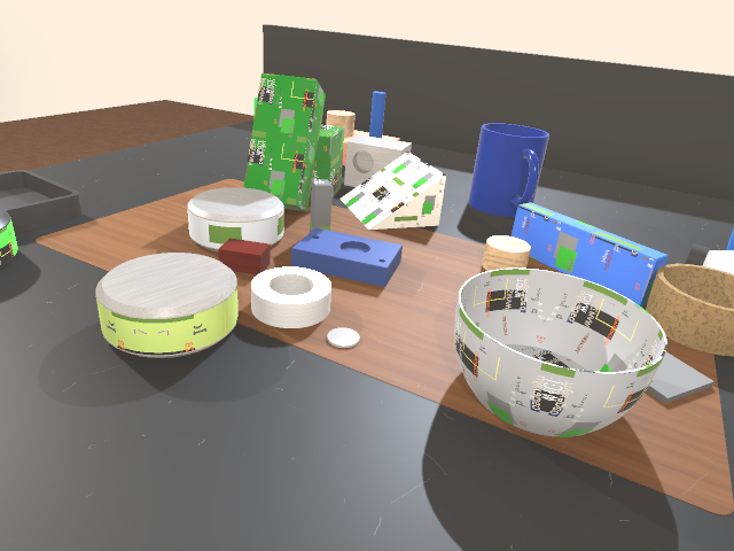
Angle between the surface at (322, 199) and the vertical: 0°
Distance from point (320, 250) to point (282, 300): 92 millimeters
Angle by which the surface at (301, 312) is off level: 90°
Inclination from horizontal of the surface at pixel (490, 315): 73°
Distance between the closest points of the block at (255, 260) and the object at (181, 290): 43 millimeters
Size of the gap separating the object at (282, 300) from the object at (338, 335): 14 millimeters
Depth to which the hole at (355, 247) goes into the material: 5 millimeters
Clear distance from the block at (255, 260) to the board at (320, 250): 18 millimeters
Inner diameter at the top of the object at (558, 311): 110 millimeters
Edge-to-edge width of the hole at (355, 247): 26 millimeters
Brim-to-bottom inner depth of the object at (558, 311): 51 millimeters
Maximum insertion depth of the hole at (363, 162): 13 millimeters
